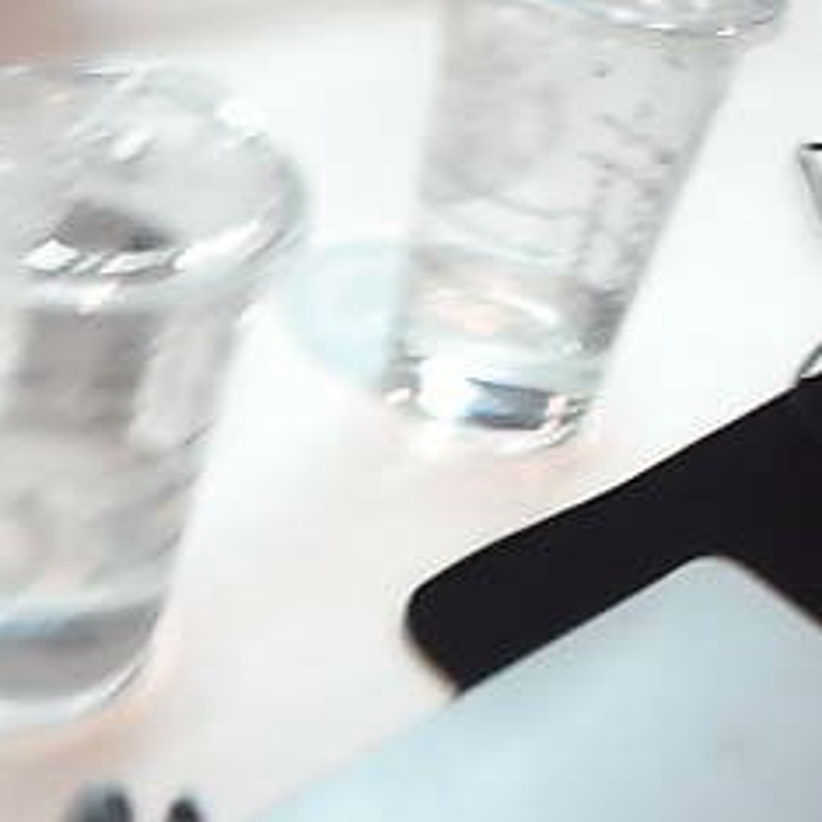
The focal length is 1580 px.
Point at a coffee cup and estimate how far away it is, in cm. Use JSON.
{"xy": [68, 383], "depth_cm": 30.7}
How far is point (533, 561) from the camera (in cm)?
42.5
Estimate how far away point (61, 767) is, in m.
0.35
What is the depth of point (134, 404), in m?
0.32
